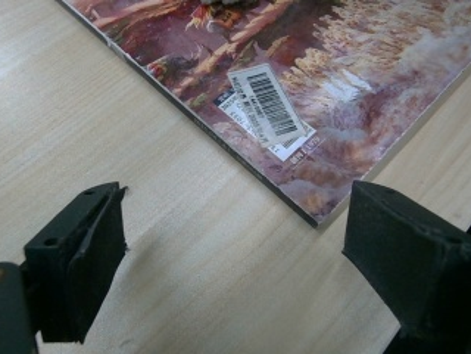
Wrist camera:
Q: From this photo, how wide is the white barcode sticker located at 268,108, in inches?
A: 0.7 inches.
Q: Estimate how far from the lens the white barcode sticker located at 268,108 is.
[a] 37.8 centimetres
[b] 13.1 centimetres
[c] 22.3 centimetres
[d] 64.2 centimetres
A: b
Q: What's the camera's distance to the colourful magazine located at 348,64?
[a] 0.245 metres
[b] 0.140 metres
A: b
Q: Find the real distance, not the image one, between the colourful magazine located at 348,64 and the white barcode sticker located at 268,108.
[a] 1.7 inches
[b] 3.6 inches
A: a
